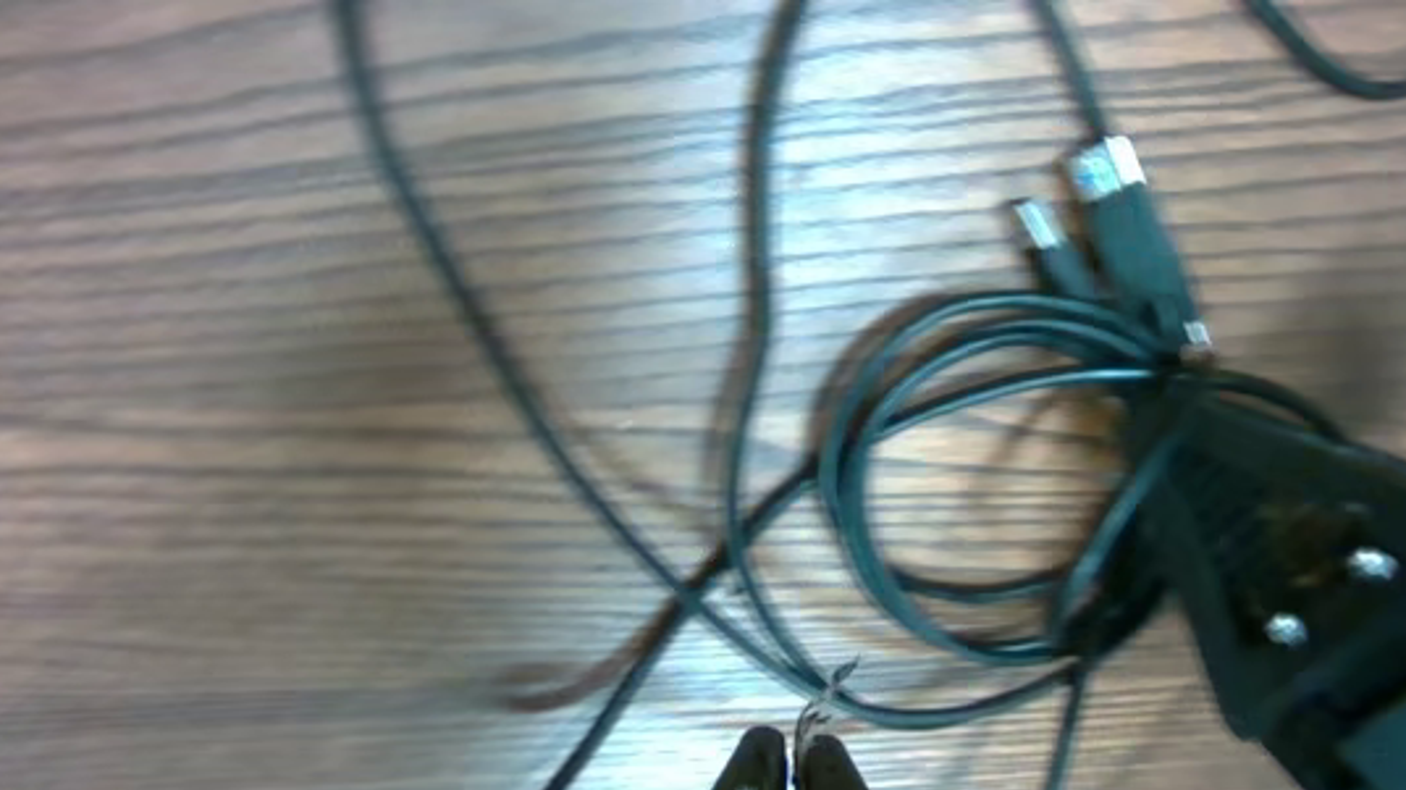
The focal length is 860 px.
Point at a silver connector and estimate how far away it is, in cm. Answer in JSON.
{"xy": [1105, 169], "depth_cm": 21.5}
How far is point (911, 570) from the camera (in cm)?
23.8
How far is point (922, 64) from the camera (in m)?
0.20
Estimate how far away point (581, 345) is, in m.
0.20
